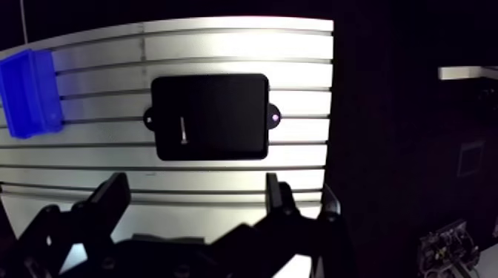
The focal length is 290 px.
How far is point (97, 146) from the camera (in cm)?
50.8
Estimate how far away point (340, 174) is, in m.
1.589
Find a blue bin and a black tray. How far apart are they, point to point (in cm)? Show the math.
Blue bin: pixel (28, 92), depth ≈ 45.8 cm
Black tray: pixel (222, 111), depth ≈ 48.6 cm
Difference in the image plane ≈ 41.8 cm
Depth difference = 48.6 − 45.8 = 2.8 cm
Straight-line distance = √(difference in the image plane² + depth difference²) = √(41.8² + 2.8²) = 41.9 cm
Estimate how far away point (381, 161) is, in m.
1.570
